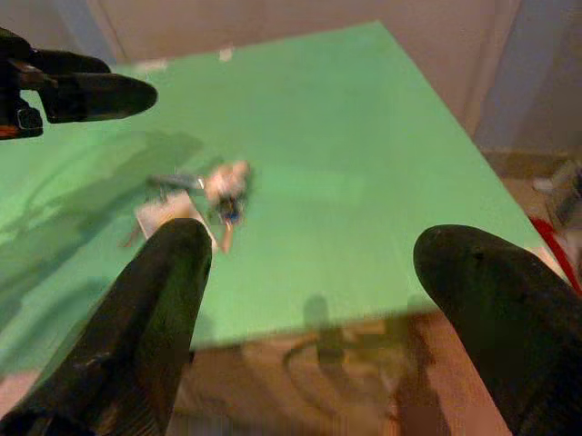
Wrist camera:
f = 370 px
i need the depth for the spot at pixel (524, 138)
No need to be exact. Spell it out.
Thirty-six inches
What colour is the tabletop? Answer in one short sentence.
The tabletop is green.
Work out how far the spot at pixel (466, 83) is from the keys near (207, 193). No need to be exact. Spell it out.
Thirty-one inches
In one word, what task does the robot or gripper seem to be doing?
Grasping
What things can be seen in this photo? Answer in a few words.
Dark gripper fingers, a tabletop, a small bunch of blurry items
Range to the keys near (207, 193)? No need to be exact. Spell it out.
Thirteen inches
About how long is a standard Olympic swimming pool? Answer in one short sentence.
An Olympic swimming pool is 50 metres long.
